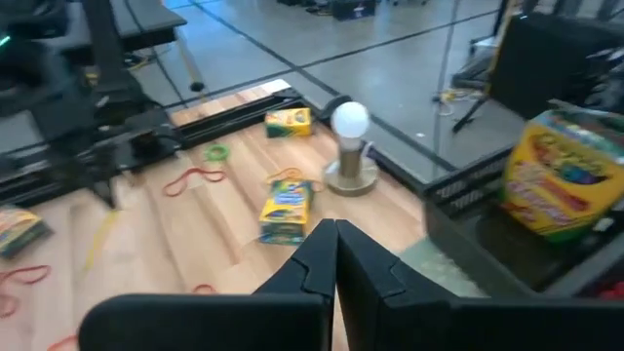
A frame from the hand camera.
Estimate the camera's range to the spot at pixel column 282, row 153. Give it in inches. No need to be exact. Format: JSON
Answer:
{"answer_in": 26}
How far is the spot at pixel column 100, row 149 from me, looking through this camera in inches? No need to be exact. Format: JSON
Answer:
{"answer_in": 15}
Let me know the depth of the spot at pixel column 257, row 280. Give it in inches. No need to be exact. Format: JSON
Answer:
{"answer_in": 17}
Give the depth of the spot at pixel column 355, row 54 relative to the camera. Give it in inches. No need to be exact. Format: JSON
Answer:
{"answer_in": 127}
